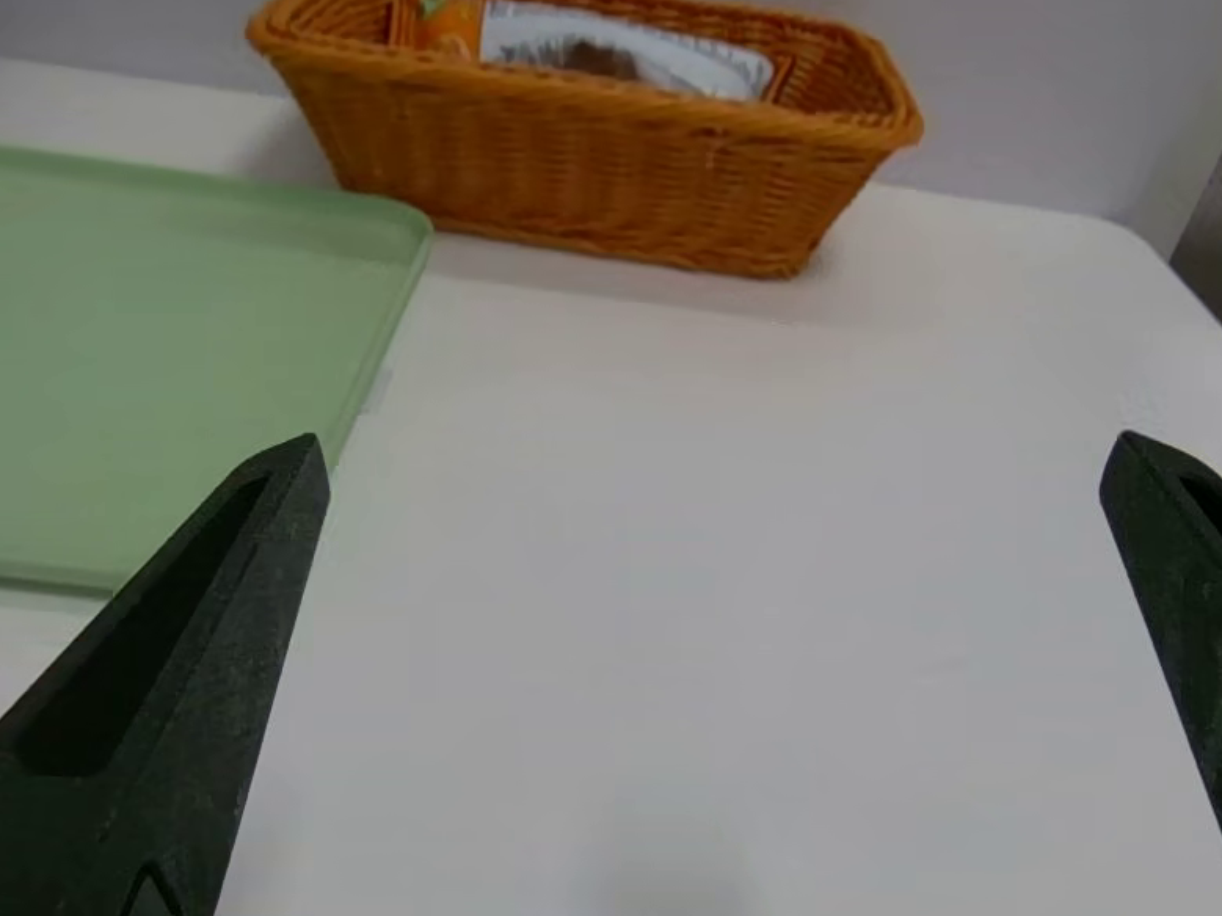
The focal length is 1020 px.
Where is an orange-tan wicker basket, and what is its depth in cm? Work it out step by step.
Position in the image: (585, 157)
Edge pixels: (256, 52), (876, 171)
Apparent span = sqrt((876 - 256)^2 + (171 - 52)^2) = 631 px
True span ≈ 26.2 cm
Distance = focal length * true span / apparent span = 1020 * 26.2 / 631 = 42.4 cm
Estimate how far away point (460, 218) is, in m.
0.483
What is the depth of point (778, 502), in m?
0.352
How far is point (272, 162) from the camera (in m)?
0.520
